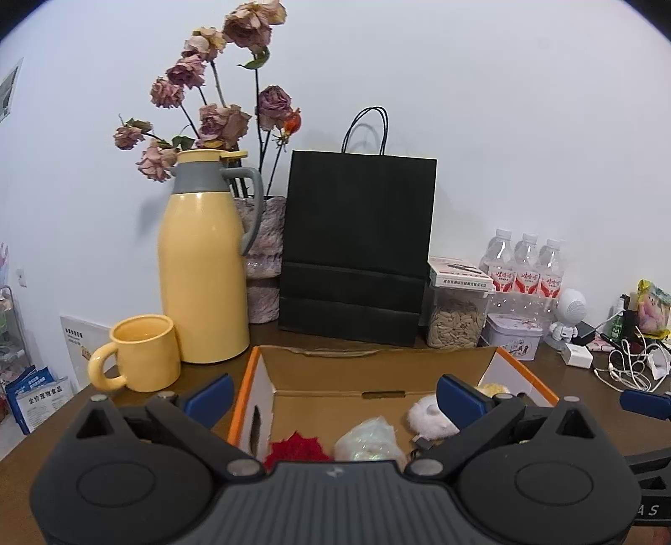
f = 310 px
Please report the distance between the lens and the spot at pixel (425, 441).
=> about 0.289 m
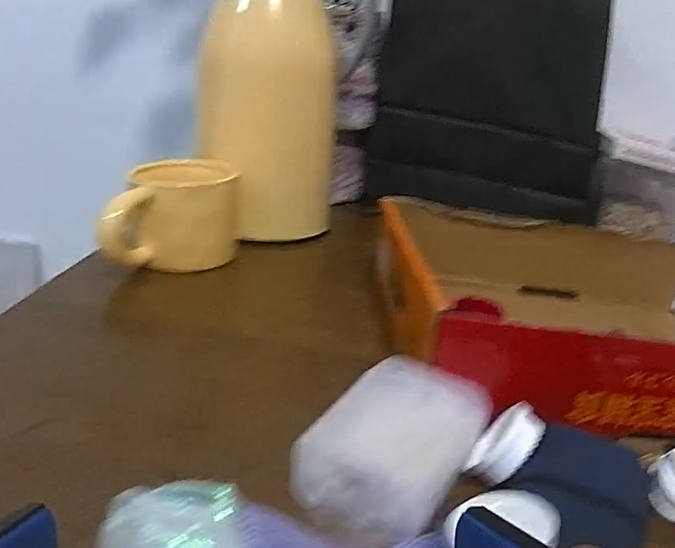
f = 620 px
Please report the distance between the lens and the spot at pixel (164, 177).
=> about 0.536 m
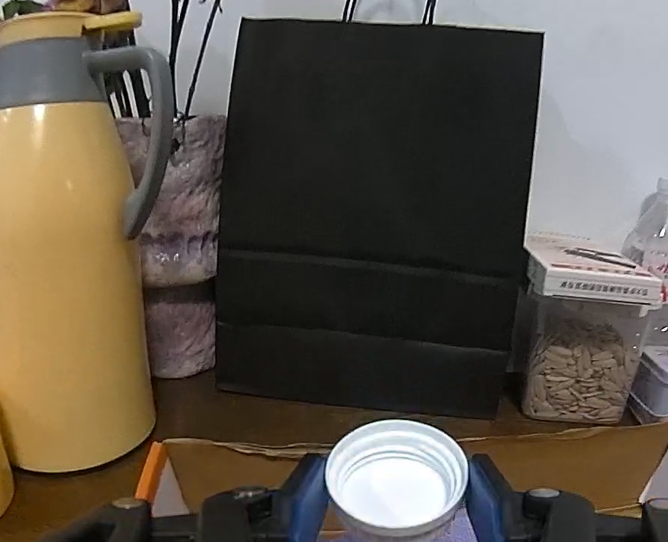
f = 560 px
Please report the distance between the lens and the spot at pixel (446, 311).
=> about 0.445 m
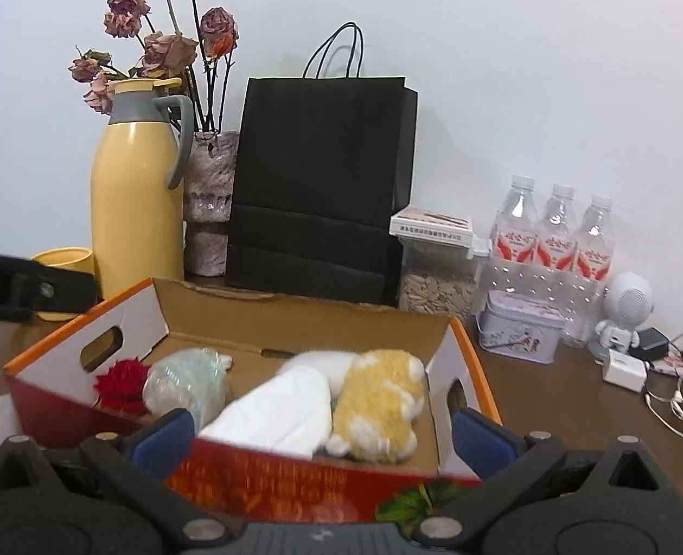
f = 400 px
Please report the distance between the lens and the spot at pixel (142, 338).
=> about 0.377 m
